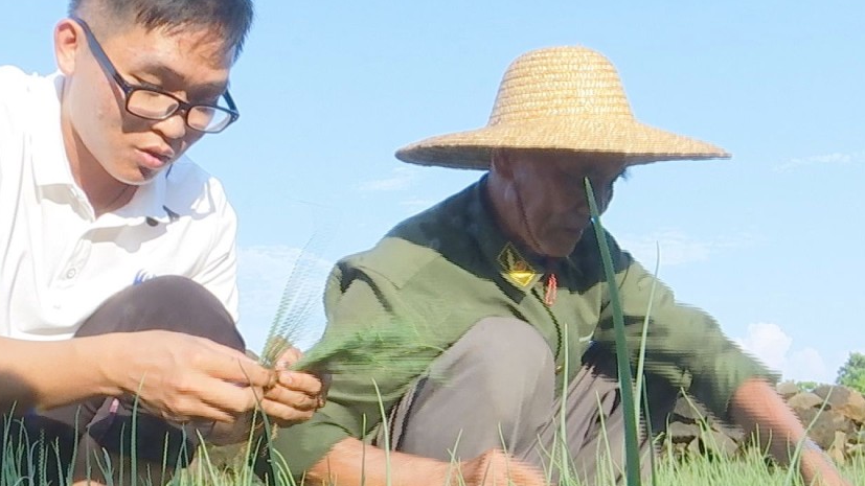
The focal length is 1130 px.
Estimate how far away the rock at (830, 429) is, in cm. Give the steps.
Endpoints: (804, 424), (854, 424)
Real span: about 27.5 cm
Apparent span = 854 - 804 = 50 px
Depth = focal length * real span / apparent span = 1130 * 27.5 / 50 = 621.5 cm
